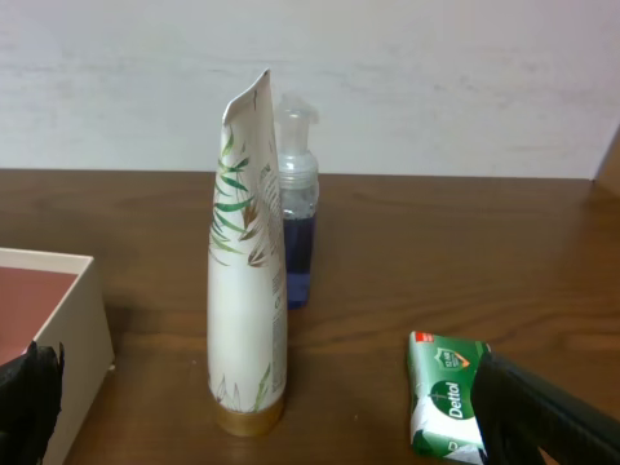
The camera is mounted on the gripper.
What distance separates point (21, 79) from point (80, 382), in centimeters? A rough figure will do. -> 44
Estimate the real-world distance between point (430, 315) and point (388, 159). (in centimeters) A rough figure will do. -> 31
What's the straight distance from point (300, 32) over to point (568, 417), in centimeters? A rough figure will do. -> 53
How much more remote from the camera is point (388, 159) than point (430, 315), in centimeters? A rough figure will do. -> 25
